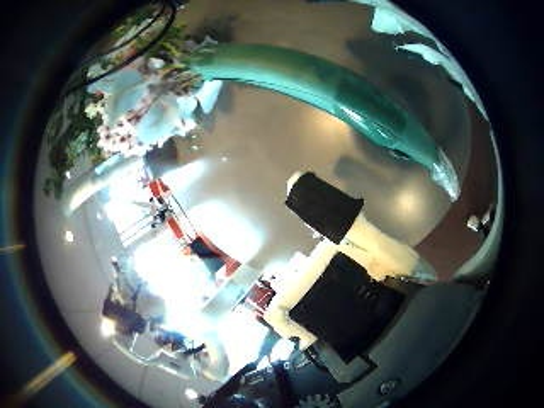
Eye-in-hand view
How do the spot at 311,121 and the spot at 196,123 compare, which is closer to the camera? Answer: the spot at 311,121
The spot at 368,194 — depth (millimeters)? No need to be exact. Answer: 105 mm
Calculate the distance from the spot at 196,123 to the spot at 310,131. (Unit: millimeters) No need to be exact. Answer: 210 mm
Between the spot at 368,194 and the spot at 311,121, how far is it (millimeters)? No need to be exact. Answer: 88 mm
